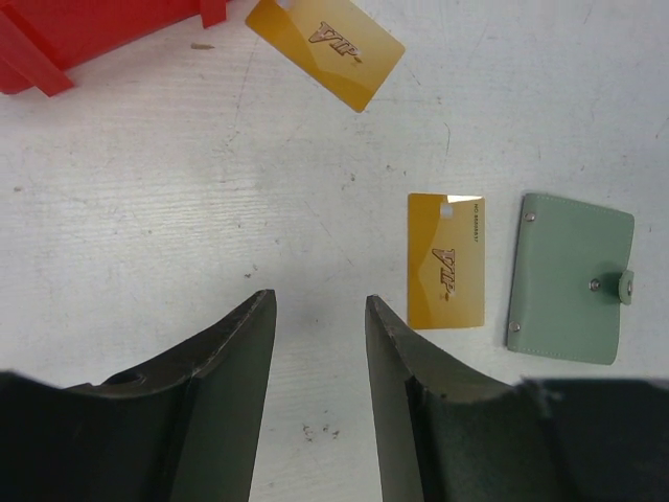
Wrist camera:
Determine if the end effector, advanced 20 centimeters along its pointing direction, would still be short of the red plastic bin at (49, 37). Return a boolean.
false
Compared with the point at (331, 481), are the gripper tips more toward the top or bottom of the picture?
The gripper tips are nearer the top of the picture than the point at (331, 481).
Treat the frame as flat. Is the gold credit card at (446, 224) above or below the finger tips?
The gold credit card at (446, 224) appears above the finger tips in the frame.
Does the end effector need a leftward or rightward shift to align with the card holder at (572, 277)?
Relative to my fingers, the card holder at (572, 277) is on my right.
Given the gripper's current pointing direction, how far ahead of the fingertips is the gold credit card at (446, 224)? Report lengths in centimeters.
Along the gripper's pointing direction, the gold credit card at (446, 224) lies ahead of the fingertips by 10.1 centimeters.
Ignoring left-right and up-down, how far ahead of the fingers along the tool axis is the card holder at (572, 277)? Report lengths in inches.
Projected onto the approach axis, the distance from the fingertips to the card holder at (572, 277) comes to 3.1 inches.
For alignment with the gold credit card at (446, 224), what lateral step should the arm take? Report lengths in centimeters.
Laterally, the gold credit card at (446, 224) lies away from the gripper tips by 7.6 centimeters right.
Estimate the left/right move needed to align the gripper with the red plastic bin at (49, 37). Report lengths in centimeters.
With respect to the gripper tips, the lateral displacement of the red plastic bin at (49, 37) is 12.4 centimeters left.
